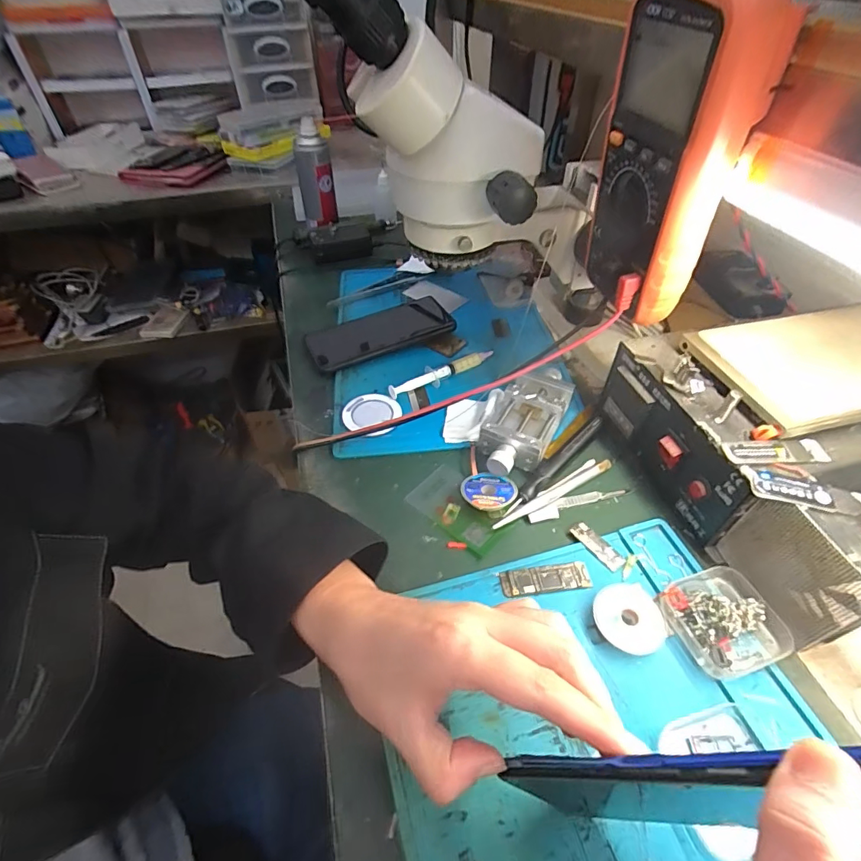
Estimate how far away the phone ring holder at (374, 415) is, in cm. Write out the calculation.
Edges: (341, 413), (402, 413)
Real size parallel to the image plane ≈ 6.2 cm
Size in pixels = 402 - 341 = 61 px
Focal length ≈ 460 px
Depth = focal length * real size / size in pixels = 460 * 6.2 / 61 = 46.8 cm
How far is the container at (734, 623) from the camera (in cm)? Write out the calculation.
Edges: (691, 575), (761, 669)
Real size parallel to the image plane ≈ 7.8 cm
Size in pixels = sqrt((761 - 691)^2 + (669 - 575)^2) = 117 px
Depth = focal length * real size / size in pixels = 460 * 7.8 / 117 = 30.7 cm
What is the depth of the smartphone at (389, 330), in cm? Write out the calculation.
Edges: (311, 360), (450, 314)
Real size parallel to the image plane ≈ 17.4 cm
Size in pixels = sqrt((450 - 311)^2 + (360 - 314)^2) = 146 px
Depth = focal length * real size / size in pixels = 460 * 17.4 / 146 = 54.8 cm
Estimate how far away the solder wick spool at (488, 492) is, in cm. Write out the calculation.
Edges: (460, 492), (518, 492)
Real size parallel to the image plane ≈ 4.9 cm
Size in pixels = 518 - 460 = 58 px
Depth = focal length * real size / size in pixels = 460 * 4.9 / 58 = 38.9 cm
